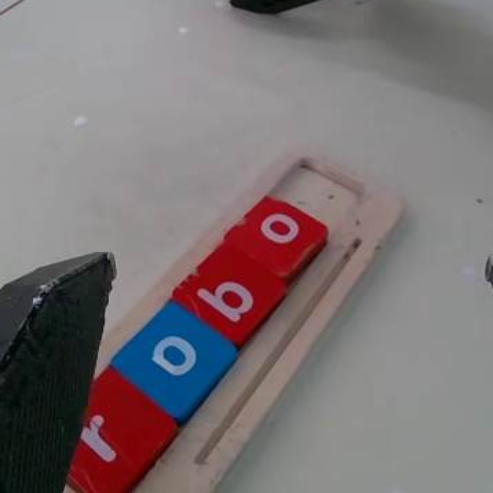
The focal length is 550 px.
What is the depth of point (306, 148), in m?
0.26
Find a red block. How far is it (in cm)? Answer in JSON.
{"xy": [126, 433], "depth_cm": 16.9}
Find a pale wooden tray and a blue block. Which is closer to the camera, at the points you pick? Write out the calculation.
Pale wooden tray: pixel (358, 212), depth ≈ 23.6 cm
Blue block: pixel (175, 360), depth ≈ 18.5 cm
Compare the depths: 18.5 < 23.6
Answer: blue block
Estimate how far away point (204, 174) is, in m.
0.25
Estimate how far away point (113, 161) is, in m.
0.25
